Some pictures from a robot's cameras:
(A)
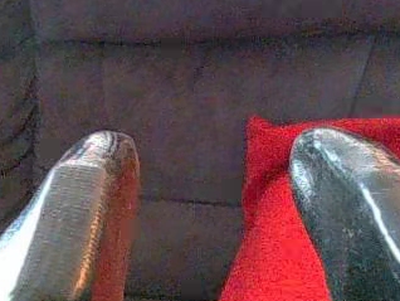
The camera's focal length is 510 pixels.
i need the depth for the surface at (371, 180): About 7.2 cm from the camera.
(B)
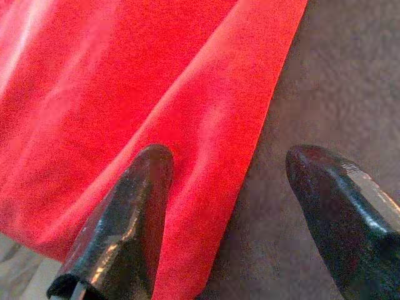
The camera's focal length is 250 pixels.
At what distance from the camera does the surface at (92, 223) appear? Looks like 6.0 cm.
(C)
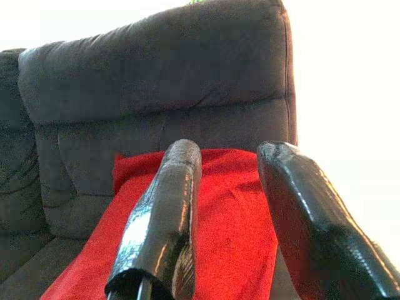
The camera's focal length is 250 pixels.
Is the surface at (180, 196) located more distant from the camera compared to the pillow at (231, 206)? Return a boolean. false
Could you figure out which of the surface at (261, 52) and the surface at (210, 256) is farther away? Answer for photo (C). The surface at (261, 52) is more distant.
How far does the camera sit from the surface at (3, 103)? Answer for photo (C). Roughly 64.2 cm.
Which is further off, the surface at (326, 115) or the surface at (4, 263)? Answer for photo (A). The surface at (326, 115) is farther.
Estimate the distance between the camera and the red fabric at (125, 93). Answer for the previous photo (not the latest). Roughly 13.7 cm.
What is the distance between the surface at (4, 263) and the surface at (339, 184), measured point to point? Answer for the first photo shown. About 4.8 cm apart.
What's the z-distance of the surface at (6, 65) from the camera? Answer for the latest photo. Depth: 62.1 cm.
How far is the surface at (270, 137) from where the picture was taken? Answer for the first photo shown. Roughly 52.0 cm.
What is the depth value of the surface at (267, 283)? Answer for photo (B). 11.4 cm, roughly.
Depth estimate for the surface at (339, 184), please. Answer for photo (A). The camera is 7.7 cm from the surface at (339, 184).
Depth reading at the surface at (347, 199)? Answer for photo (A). Maybe 7.4 cm.
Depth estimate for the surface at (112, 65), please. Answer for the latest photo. About 52.4 cm from the camera.
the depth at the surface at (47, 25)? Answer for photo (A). Approximately 58.1 cm.
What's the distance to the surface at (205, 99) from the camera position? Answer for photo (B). The surface at (205, 99) sits about 11.4 cm away.
